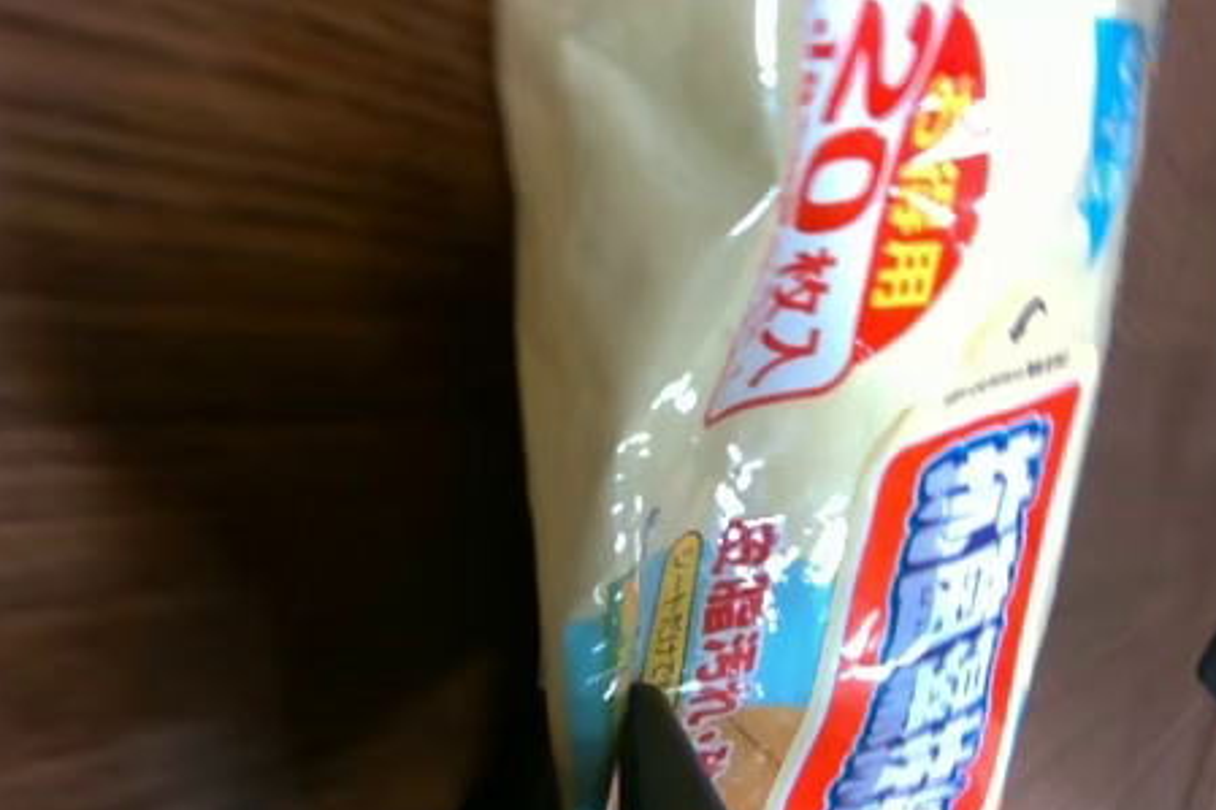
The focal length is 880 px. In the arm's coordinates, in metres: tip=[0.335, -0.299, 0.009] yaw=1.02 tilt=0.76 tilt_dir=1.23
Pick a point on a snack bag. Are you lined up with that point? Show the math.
Snack bag: pixel (827, 109)
Spot straight below the gripper: (473, 651)
Gap right in the image: about 0.026 m
Gap up in the image: about 0.064 m
Image right, in the arm's axes = (cos(yaw), sin(yaw)) = (cos(1.02), sin(1.02)) = (0.523, 0.852)
Image up, in the arm's axes = (-sin(yaw), cos(yaw)) = (-0.852, 0.523)
Move = gap right * image right + gap up * image up = 0.026 * (0.523, 0.852) + 0.064 * (-0.852, 0.523) = (-0.041, 0.056) m
Goal = tip + move = (0.335, -0.299) + (-0.041, 0.056) = (0.294, -0.243) m
Length of the move = sqrt((-0.041)^2 + 0.056^2) = 0.069 m
Lined up (within 0.02 m)? 0.069 >= 0.02, so no
